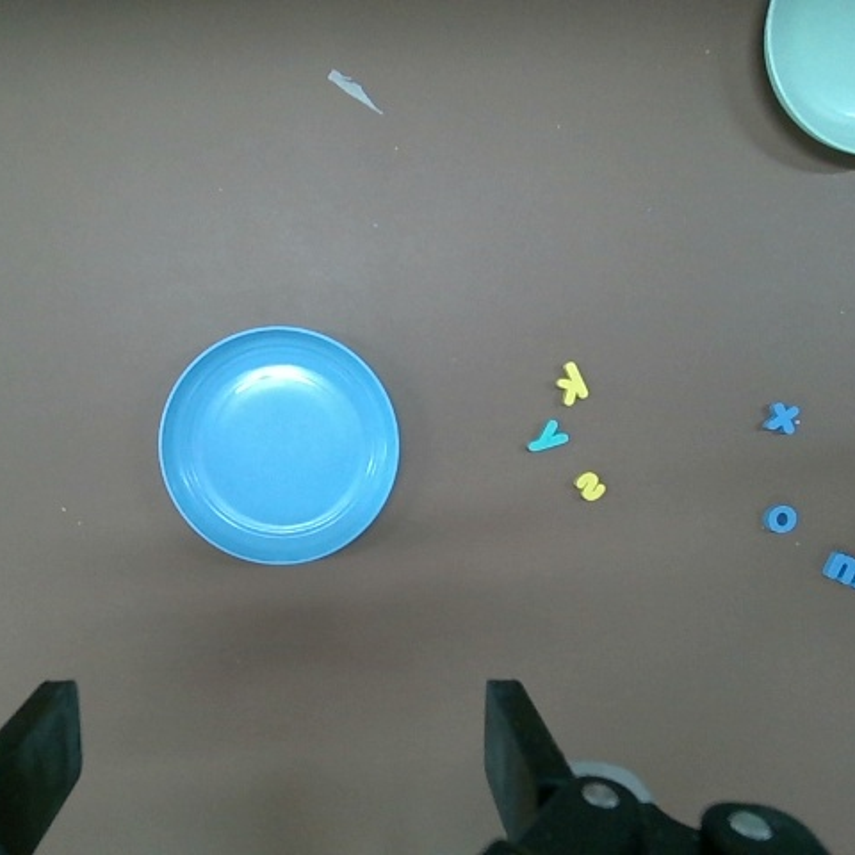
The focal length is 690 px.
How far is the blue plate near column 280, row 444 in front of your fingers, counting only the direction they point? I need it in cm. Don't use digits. forty-three centimetres
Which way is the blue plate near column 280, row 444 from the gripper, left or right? left
